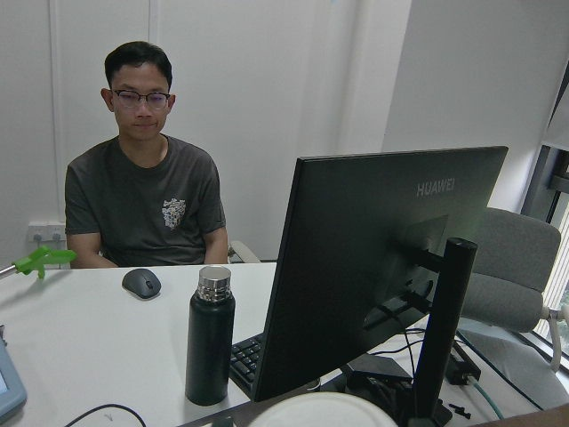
farther item, the spot at (276,353) vs the spot at (214,90):
the spot at (214,90)
deeper of the spot at (267,76) and the spot at (510,281):
the spot at (267,76)
nearer of the spot at (194,49) and the spot at (380,16):
the spot at (380,16)
the spot at (58,20) depth value:
1.83 metres
the spot at (510,281) distance from the spot at (380,16):
1.22 metres
